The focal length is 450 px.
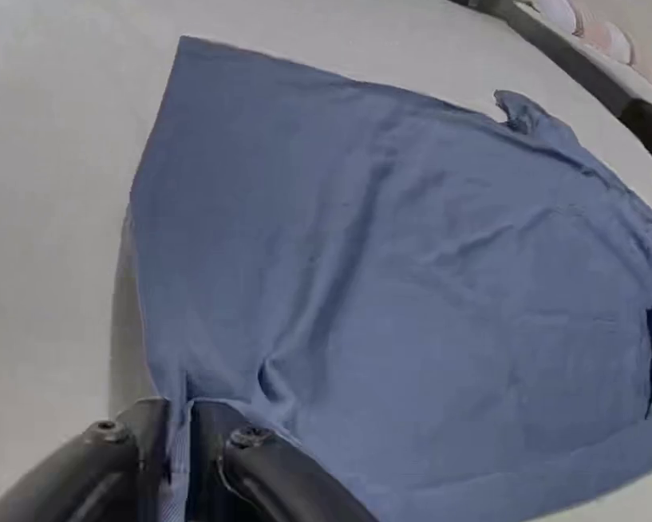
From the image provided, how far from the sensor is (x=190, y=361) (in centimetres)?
20.8

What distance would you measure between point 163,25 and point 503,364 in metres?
0.504

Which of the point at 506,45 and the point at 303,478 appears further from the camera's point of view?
the point at 506,45

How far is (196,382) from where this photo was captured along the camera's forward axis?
0.200 metres

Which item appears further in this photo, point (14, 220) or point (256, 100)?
point (256, 100)

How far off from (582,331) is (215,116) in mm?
354

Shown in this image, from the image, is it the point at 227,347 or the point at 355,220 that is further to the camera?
the point at 355,220

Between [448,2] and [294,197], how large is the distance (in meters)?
1.287

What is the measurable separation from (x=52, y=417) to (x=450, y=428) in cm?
20.2

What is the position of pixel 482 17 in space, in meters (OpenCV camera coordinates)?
(0.550, -0.746, 1.299)

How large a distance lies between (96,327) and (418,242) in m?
0.230

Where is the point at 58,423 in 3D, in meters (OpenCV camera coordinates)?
(-0.111, 0.075, 0.166)

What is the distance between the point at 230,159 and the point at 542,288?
0.894ft

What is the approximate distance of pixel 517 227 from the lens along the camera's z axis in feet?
1.327

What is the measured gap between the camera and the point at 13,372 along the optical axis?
169 mm

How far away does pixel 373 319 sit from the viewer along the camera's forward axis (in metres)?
0.272

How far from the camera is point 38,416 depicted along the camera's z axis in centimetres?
16.3

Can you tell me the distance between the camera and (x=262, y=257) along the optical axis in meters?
0.273

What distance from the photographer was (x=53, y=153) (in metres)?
0.268

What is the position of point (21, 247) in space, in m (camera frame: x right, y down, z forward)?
(-0.167, -0.005, 0.212)

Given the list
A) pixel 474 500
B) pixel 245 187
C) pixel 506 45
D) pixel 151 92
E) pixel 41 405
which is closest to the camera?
pixel 41 405

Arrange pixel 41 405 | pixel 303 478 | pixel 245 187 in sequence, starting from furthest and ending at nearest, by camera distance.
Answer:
pixel 245 187
pixel 41 405
pixel 303 478

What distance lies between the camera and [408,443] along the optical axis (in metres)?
0.227
